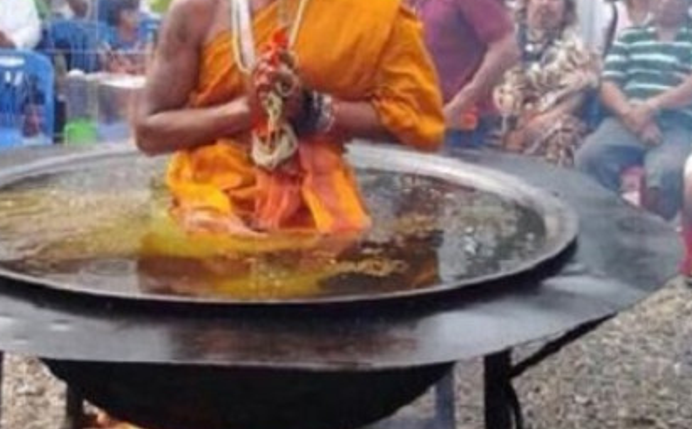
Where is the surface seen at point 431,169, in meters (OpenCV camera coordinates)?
(0.27, -0.14, 3.76)

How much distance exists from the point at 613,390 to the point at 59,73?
5533 millimetres

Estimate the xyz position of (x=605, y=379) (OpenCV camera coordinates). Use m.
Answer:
(1.16, 0.74, 5.36)

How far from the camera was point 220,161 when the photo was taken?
3282 mm

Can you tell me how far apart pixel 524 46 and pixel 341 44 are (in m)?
4.77

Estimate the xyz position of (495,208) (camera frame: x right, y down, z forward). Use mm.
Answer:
(423, -17, 3380)

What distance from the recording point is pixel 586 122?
7.70 metres

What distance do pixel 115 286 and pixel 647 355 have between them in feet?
12.4

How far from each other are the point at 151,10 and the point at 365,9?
7.09 metres

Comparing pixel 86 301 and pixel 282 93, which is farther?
pixel 282 93

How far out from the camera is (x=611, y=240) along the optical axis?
291 centimetres

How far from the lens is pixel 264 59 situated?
2928 mm

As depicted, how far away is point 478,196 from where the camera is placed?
3517 millimetres

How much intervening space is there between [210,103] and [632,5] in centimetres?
519

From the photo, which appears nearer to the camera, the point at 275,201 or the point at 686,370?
the point at 275,201

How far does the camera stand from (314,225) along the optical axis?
313 cm

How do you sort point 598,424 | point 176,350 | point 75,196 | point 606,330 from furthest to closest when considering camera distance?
point 606,330 → point 598,424 → point 75,196 → point 176,350

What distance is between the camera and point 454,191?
11.8ft

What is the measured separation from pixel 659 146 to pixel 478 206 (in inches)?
171

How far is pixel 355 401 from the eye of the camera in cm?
257

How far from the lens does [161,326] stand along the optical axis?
7.20 ft

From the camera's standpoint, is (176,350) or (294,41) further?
(294,41)

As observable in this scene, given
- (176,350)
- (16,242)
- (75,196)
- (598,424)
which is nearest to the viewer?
(176,350)
